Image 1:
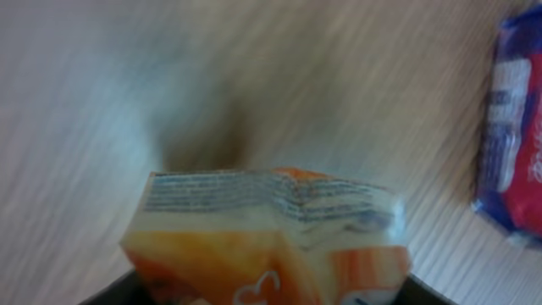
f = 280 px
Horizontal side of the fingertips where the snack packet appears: right
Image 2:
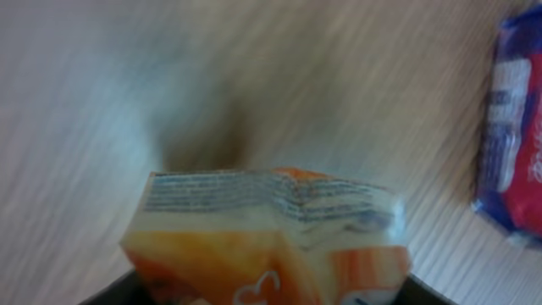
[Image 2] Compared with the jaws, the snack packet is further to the right in the image.
